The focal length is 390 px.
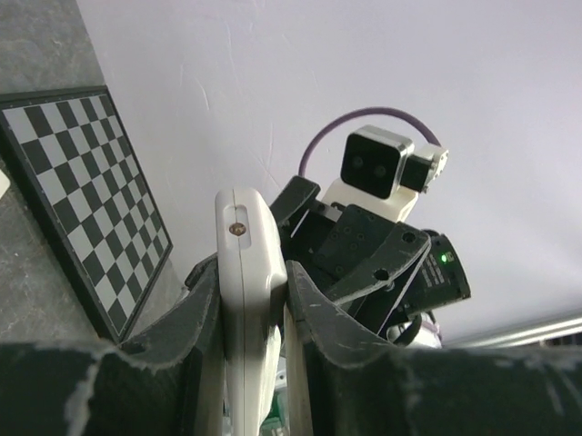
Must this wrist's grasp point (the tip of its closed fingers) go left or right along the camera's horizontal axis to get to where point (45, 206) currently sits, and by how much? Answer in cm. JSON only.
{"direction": "left", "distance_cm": 24.7}

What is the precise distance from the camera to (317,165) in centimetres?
79.0

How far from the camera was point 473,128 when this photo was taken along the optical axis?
0.785m

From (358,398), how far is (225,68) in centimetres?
77.1

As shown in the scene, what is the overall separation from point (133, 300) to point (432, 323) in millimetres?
426

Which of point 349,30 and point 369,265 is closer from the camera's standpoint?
point 369,265

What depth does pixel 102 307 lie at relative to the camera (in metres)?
0.454

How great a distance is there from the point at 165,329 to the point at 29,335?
0.362m

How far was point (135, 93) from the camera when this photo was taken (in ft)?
2.441

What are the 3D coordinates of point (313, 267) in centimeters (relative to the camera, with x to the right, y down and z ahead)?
(1.4, 3.3, 26.5)

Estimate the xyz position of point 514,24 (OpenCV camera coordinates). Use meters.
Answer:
(0.406, -0.354, 0.744)

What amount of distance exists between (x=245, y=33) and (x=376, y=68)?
25.5cm

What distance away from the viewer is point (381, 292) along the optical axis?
0.241 meters

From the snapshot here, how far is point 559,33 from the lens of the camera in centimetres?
75.1

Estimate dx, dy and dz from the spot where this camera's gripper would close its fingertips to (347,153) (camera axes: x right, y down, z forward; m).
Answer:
(0.054, -0.066, 0.141)

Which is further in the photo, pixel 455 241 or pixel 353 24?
pixel 455 241

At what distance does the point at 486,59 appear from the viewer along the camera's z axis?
75.6cm

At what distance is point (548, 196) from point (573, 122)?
147 millimetres

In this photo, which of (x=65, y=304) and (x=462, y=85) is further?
(x=462, y=85)

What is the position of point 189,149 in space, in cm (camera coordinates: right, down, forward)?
(-20.3, -13.7, 77.3)

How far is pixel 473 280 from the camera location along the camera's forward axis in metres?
0.858

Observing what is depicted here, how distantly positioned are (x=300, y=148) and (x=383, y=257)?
1.874 feet

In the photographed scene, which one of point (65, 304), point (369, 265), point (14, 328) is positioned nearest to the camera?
point (369, 265)

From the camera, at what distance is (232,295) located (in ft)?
0.359

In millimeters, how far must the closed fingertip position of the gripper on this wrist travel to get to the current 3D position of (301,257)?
126

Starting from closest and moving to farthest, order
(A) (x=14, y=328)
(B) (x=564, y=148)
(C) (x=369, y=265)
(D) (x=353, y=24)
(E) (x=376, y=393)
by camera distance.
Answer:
(E) (x=376, y=393) → (C) (x=369, y=265) → (A) (x=14, y=328) → (D) (x=353, y=24) → (B) (x=564, y=148)

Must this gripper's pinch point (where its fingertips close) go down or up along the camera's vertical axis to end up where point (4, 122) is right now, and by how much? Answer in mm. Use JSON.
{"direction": "up", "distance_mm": 115}
